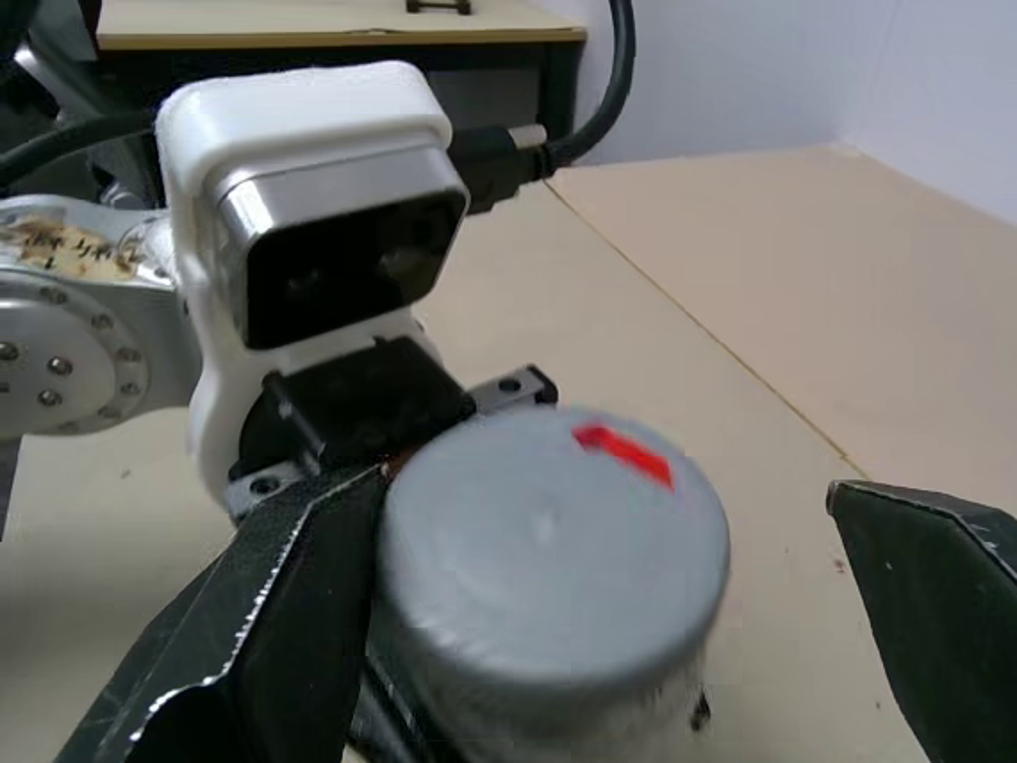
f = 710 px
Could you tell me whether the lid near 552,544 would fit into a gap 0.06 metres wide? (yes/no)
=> yes
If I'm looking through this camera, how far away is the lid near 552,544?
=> It's roughly 3.6 inches from the lens.
